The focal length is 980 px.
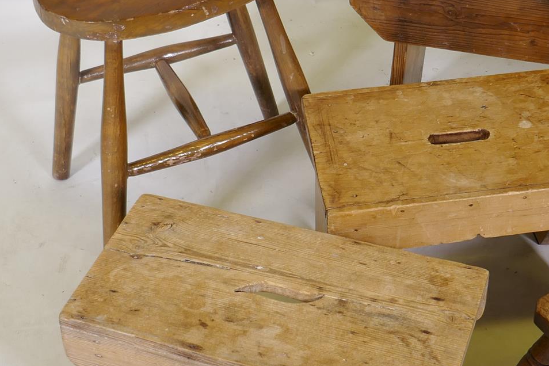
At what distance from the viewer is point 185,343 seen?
1.61m

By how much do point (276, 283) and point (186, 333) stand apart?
184mm

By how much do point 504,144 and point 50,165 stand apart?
4.05ft

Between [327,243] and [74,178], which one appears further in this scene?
[74,178]

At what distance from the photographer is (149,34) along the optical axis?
189 centimetres

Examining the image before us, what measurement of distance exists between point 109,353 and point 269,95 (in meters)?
1.07

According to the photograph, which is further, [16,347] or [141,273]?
[16,347]

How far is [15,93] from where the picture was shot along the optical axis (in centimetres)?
285

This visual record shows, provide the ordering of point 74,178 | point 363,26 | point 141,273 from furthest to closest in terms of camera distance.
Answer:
point 363,26 > point 74,178 > point 141,273

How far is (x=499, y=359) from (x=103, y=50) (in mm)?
1601

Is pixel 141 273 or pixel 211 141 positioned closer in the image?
pixel 141 273

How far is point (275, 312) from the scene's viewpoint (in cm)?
166

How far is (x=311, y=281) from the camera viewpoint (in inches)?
67.5

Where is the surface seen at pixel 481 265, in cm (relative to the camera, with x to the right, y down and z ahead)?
(48, 19, 223)

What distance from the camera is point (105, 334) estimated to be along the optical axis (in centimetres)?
165

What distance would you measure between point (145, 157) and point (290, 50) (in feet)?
1.44

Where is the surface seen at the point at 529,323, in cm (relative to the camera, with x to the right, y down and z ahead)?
(55, 30, 209)

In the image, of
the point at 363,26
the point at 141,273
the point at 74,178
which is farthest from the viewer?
the point at 363,26

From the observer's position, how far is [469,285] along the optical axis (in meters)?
1.70

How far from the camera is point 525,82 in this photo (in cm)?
209

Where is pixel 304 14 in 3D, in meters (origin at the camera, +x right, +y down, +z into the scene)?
(0.10, -0.54, 3.13)

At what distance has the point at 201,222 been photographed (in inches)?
72.6

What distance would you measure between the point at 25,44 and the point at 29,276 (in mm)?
1035
